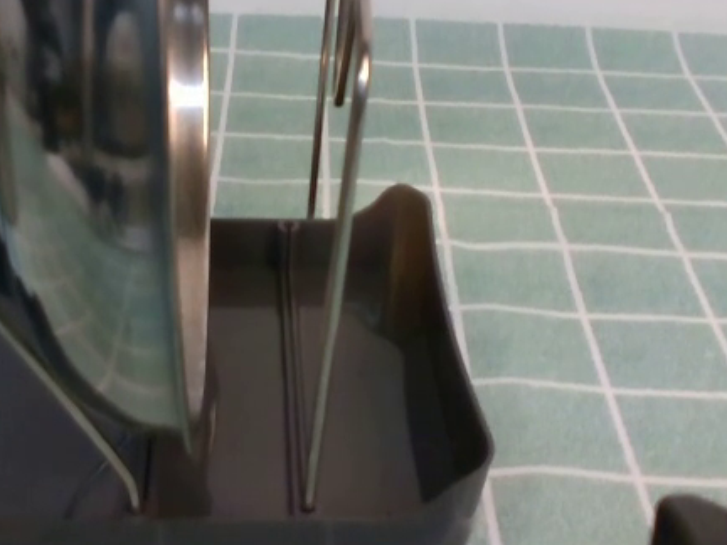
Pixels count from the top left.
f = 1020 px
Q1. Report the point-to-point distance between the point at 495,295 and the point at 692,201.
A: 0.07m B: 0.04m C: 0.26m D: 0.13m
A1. D

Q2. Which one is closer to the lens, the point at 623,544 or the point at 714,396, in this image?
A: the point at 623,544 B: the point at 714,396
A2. A

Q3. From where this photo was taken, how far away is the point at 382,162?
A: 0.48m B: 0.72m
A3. A

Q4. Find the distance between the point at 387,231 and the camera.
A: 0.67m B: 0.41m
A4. B

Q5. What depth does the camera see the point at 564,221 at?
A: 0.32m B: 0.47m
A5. B

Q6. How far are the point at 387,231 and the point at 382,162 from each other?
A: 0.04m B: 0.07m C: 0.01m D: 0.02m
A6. B

